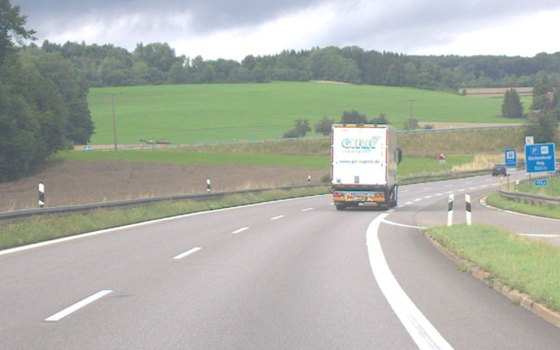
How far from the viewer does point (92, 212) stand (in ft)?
190

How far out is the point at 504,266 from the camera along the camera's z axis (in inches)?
1259

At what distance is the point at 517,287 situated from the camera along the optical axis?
27.6 metres

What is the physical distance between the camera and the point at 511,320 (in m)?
22.4

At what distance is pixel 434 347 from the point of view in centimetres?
1872

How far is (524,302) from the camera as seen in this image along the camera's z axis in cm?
2577

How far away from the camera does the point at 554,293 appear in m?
24.0

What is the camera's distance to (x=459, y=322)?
22.2m
